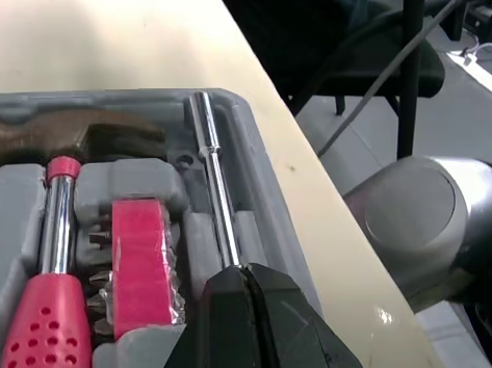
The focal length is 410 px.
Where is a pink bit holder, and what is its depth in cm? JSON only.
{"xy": [139, 260], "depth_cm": 11.6}
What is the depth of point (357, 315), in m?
0.13
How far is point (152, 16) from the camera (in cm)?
25.8
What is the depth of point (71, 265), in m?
0.12
